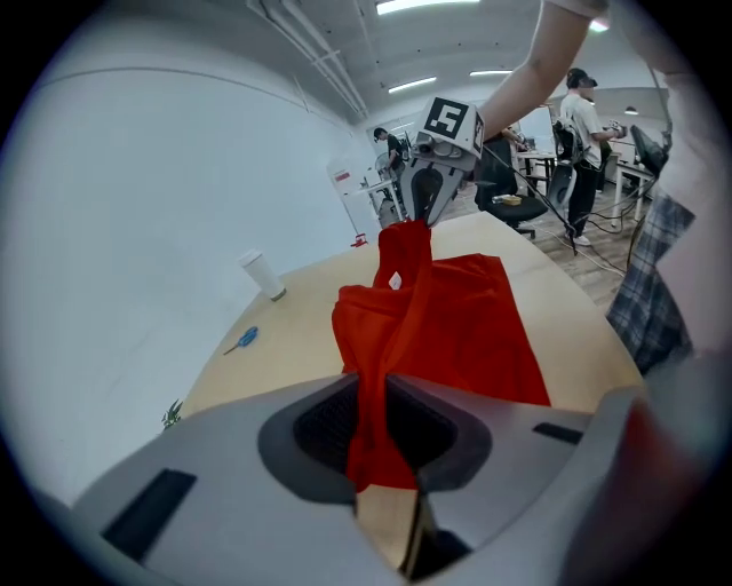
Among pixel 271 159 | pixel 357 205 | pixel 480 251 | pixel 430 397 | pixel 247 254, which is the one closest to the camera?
pixel 430 397

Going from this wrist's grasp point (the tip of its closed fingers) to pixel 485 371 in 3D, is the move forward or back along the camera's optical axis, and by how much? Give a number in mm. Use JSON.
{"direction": "forward", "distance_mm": 43}

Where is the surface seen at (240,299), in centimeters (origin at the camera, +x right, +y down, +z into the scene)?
(-55.7, 3.1, 65.4)

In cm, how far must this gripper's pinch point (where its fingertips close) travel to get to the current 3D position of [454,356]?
13.4

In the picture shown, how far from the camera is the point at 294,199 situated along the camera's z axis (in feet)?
3.74

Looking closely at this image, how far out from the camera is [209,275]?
0.54 metres

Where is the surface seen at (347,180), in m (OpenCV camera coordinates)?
(-0.257, -1.353, 1.867)

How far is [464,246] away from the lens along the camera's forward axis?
40.1 cm

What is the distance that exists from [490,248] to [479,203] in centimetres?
147.2

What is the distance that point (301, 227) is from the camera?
117.0 centimetres

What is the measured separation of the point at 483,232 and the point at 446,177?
0.29m

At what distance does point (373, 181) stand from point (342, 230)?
183.5 centimetres

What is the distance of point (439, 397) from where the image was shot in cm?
6.8

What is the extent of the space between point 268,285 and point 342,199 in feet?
6.03

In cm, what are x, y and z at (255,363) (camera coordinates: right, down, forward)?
(-27.7, 17.5, 36.3)

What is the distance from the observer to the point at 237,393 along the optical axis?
0.996 feet

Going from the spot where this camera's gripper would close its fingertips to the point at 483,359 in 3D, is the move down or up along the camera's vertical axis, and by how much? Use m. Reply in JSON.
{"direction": "down", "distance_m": 0.021}

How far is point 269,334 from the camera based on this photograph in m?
0.43

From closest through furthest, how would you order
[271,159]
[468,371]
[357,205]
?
[468,371]
[271,159]
[357,205]

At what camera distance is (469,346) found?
0.650 ft

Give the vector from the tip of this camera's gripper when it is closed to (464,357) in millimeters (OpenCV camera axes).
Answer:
(112, 28, 81)

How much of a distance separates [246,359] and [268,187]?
1.03 metres

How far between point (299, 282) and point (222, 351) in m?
0.38

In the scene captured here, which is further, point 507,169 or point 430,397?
point 507,169

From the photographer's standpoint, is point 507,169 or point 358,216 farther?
point 358,216

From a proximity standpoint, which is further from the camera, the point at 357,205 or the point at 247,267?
the point at 357,205

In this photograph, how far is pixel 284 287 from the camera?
61.8 cm
